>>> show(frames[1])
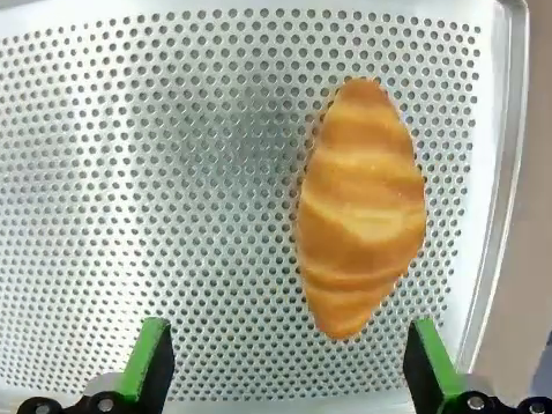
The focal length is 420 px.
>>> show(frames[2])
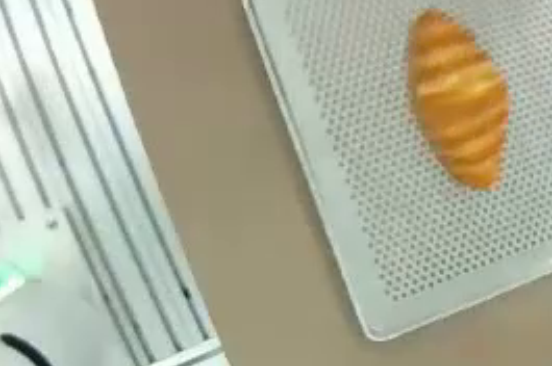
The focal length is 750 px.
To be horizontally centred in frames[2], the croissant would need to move left.
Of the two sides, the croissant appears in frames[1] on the right.
